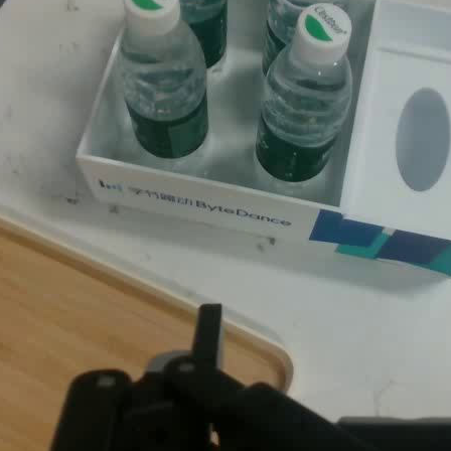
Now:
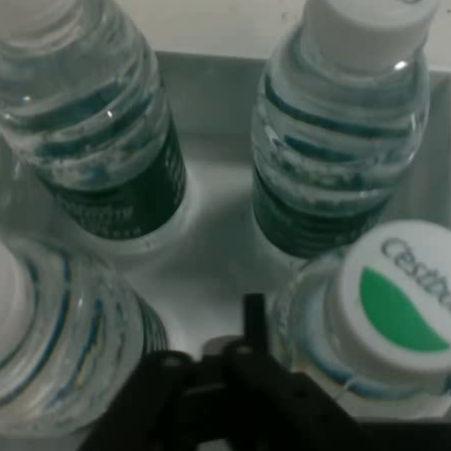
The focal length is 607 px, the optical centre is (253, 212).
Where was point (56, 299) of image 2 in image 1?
[184, 31]
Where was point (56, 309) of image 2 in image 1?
[184, 34]
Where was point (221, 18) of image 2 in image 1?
out of view
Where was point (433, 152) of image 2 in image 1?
[362, 41]
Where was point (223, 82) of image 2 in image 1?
out of view
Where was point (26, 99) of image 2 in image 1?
out of view
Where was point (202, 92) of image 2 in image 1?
out of view
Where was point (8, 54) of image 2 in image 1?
out of view
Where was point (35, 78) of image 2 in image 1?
out of view
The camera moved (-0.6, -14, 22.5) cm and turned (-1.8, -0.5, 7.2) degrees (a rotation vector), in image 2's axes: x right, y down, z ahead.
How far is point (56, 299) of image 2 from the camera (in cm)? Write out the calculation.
Same point in image 1: (184, 31)
Lens distortion: small
Without the rotation = (184, 31) rotated by (1.8, 0.5, -7.2) degrees = (165, 20)
Disparity in y = 20 - 299 = -279 px
Pixels from centre = 20 - 212 = -192 px
Depth = (focal length * move down - pixels from centre * move ahead) / disparity = (607 * (-14) - (-192) * 22.5) / (-279) = (-8498 - (-4320)) / (-279) = -4178 / (-279) = 15.0 cm
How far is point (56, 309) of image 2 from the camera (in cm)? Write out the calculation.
Same point in image 1: (184, 34)
Lens distortion: small
Without the rotation = (184, 34) rotated by (1.8, 0.5, -7.2) degrees = (166, 23)
Disparity in y = 23 - 309 = -286 px
Pixels from centre = 23 - 212 = -189 px
Depth = (focal length * move down - pixels from centre * move ahead) / disparity = (607 * (-14) - (-189) * 22.5) / (-286) = (-8498 - (-4252.5)) / (-286) = -4245.5 / (-286) = 14.8 cm
